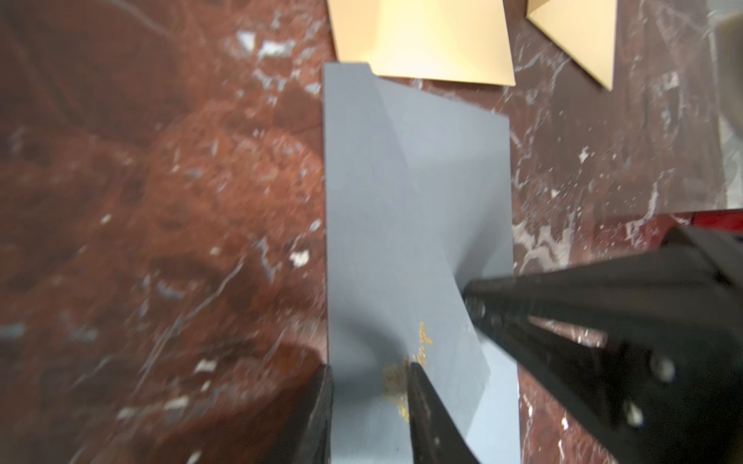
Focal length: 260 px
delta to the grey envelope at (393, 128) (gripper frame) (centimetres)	1.0 right / 7.4 up / 6.0 forward
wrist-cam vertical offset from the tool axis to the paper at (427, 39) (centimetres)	10.8 up
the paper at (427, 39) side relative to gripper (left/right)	right
